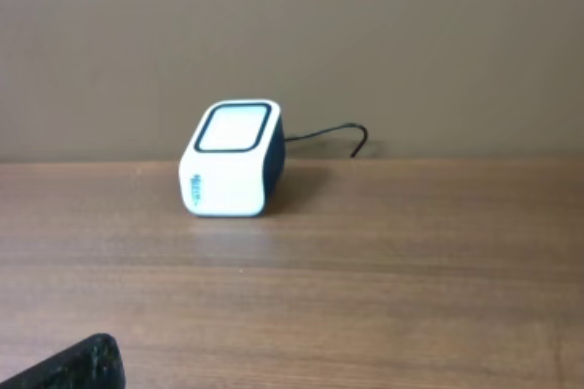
Operator: Estimate the left/right move needed to align the gripper with the white scanner located at [233, 158].
Robot: 14.1 centimetres left
Operator: Tool tip moves 20 centimetres along its heading. Still short of the white scanner located at [233, 158] afterwards? True or false?
Robot: true
